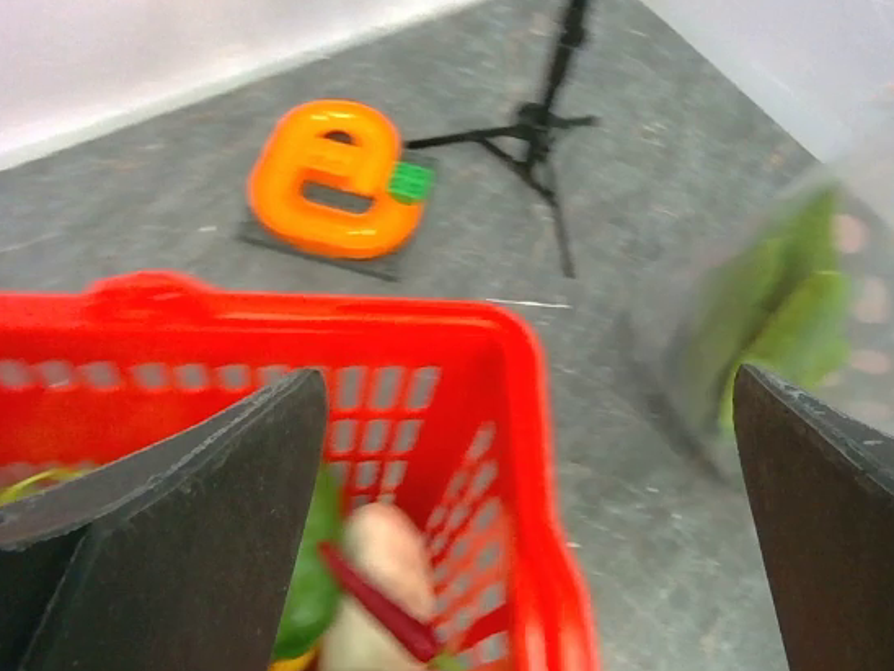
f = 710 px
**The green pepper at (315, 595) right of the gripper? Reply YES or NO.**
NO

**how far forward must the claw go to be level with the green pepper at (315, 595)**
About 0.5 inches

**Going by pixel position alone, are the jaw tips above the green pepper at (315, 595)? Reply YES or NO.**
YES

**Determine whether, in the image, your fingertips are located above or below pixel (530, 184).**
Below

